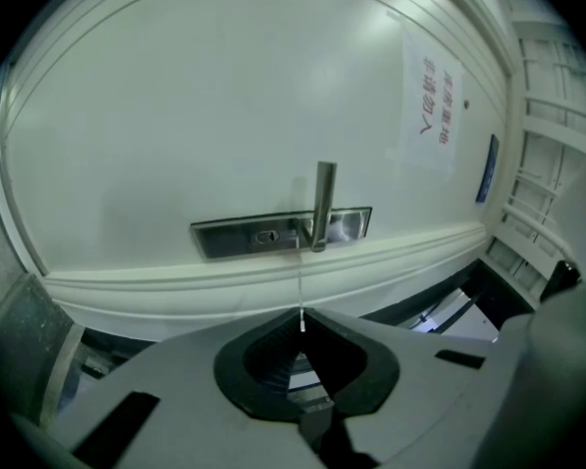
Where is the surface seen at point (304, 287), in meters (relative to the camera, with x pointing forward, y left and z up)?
(0.289, -0.024, -0.107)

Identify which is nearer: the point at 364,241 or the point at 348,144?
the point at 348,144

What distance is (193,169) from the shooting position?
0.19m

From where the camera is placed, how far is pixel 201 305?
0.26 meters

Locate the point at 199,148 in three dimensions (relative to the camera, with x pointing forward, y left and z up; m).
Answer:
(0.177, 0.133, 0.122)

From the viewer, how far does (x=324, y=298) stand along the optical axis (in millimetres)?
306

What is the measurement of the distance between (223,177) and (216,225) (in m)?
0.08

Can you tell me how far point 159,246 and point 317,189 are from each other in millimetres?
299

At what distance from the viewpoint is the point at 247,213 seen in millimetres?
241

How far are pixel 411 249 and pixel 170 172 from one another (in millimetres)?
533

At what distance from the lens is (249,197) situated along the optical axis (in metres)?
0.23

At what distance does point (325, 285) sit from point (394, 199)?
0.784 feet

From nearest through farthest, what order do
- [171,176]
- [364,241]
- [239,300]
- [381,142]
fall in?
1. [171,176]
2. [381,142]
3. [239,300]
4. [364,241]

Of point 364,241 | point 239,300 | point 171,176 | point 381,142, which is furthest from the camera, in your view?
point 364,241

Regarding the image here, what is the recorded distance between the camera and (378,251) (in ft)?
1.01

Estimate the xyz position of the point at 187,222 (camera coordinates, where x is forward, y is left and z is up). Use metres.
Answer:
(0.224, 0.177, 0.021)

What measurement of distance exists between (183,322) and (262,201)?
317 millimetres

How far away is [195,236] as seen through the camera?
0.779 ft

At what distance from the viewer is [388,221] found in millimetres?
309

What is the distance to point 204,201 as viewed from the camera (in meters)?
0.22

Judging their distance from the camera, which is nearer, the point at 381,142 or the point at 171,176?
the point at 171,176

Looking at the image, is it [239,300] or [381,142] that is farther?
[239,300]

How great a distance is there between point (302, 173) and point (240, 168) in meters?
0.10
